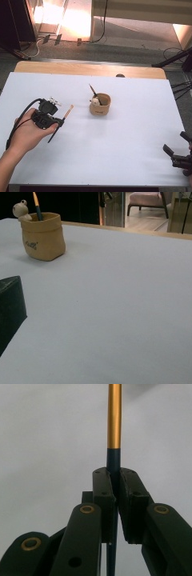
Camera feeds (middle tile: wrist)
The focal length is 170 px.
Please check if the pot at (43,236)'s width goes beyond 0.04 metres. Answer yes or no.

Yes.

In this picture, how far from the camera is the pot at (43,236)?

0.313 metres.

